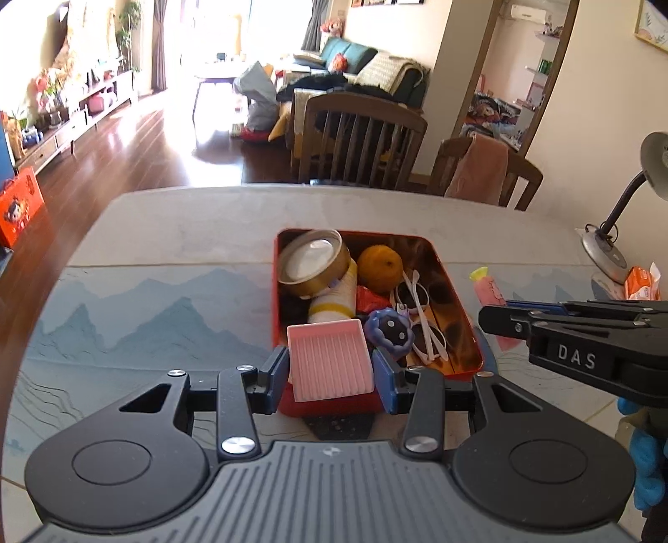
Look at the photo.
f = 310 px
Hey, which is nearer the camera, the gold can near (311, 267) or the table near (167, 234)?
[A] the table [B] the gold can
[B]
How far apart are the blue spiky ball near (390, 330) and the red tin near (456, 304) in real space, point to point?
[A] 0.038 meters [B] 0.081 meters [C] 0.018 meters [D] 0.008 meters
[B]
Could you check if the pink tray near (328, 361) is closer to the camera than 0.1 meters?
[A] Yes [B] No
[B]
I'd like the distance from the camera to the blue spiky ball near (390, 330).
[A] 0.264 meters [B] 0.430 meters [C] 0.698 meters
[A]
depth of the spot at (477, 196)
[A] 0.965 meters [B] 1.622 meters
[A]
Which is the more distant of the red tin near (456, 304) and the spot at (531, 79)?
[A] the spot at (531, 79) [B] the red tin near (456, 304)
[A]
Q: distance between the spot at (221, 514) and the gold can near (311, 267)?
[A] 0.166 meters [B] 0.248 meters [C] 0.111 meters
[B]
